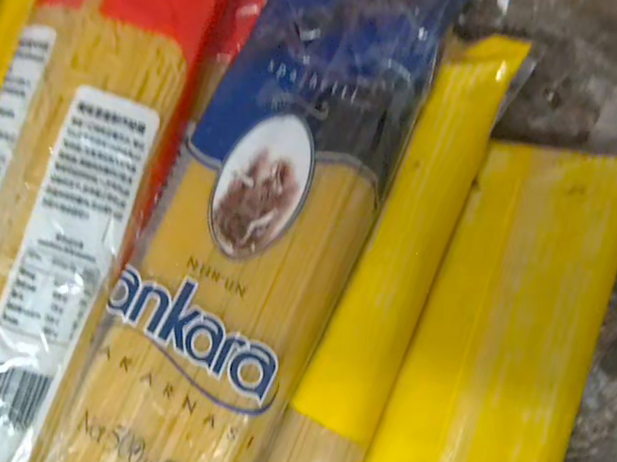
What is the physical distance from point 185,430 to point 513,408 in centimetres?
11.8

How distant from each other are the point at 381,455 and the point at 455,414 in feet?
0.101

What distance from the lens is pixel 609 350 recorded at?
0.843 ft

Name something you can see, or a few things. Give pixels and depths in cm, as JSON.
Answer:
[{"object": "Ankara pack", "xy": [215, 295], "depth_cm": 24.0}]

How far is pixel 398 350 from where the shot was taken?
0.245m

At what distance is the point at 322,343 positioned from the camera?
24.8cm

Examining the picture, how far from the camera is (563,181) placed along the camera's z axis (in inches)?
9.61

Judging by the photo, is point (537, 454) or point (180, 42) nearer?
point (537, 454)

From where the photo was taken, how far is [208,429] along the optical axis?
0.228 metres

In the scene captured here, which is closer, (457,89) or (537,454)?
(537,454)

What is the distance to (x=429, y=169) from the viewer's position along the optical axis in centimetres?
24.6

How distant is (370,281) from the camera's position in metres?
0.245

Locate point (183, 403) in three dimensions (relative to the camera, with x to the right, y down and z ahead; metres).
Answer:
(-0.046, 0.059, 0.234)

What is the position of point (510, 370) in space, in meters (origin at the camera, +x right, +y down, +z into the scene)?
(0.073, 0.047, 0.234)

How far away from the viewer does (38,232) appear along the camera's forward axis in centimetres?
24.5

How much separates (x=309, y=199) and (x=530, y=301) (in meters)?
0.089

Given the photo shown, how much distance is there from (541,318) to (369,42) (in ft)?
0.381
